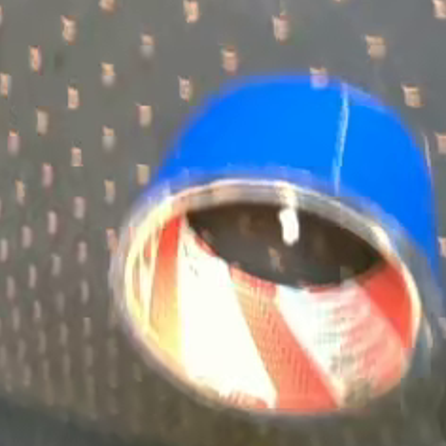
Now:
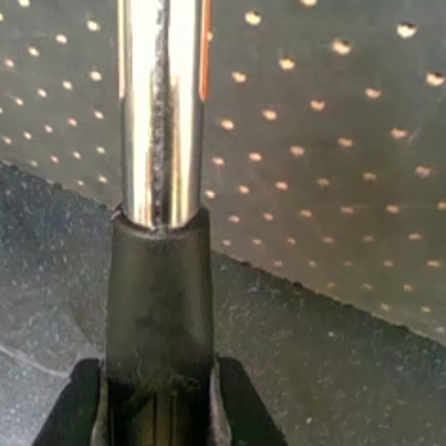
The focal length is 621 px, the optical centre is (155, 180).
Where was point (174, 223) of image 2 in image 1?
moved
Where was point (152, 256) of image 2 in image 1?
moved
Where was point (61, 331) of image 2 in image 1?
out of view
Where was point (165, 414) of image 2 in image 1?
moved
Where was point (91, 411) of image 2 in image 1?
on the gripper
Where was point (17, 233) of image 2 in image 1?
out of view
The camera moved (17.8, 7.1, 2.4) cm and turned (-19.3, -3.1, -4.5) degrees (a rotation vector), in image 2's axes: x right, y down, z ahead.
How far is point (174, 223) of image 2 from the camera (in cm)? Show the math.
In image 1: it moved, so can't triangulate
Estimated depth ≈ 8.0 cm
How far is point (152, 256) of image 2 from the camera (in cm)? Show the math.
In image 1: it moved, so can't triangulate
Estimated depth ≈ 8.0 cm
